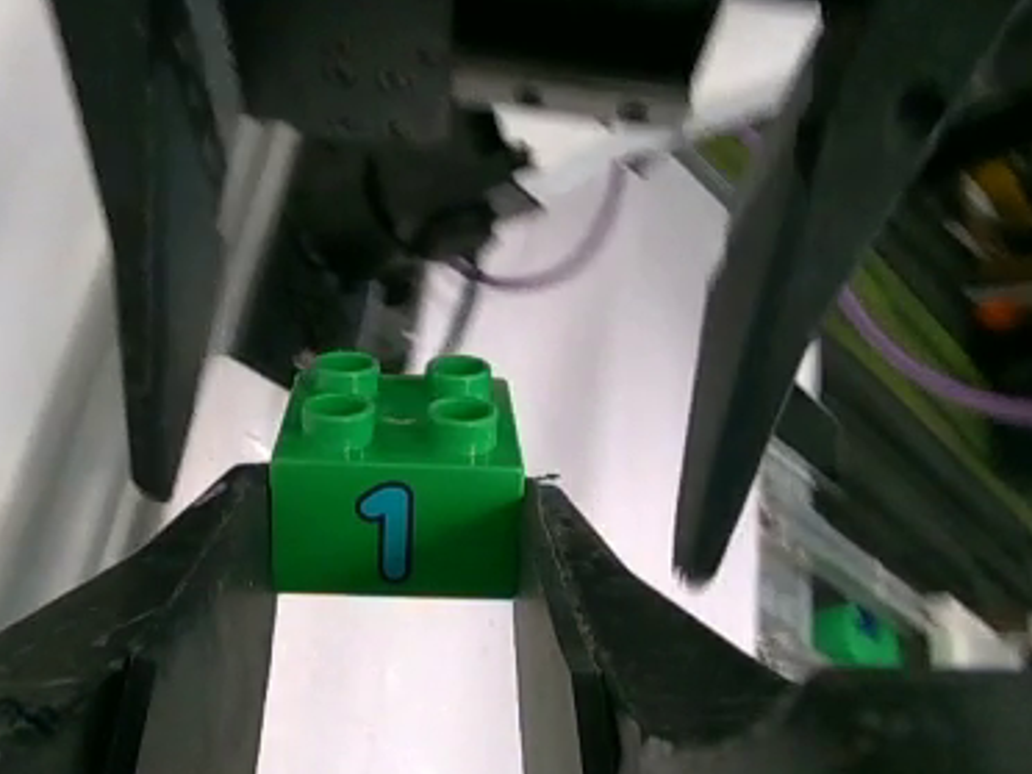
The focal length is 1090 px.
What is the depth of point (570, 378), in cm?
74.4
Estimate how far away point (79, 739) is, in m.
0.067
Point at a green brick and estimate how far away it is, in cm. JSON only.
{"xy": [392, 506], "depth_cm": 13.8}
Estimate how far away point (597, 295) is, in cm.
79.4
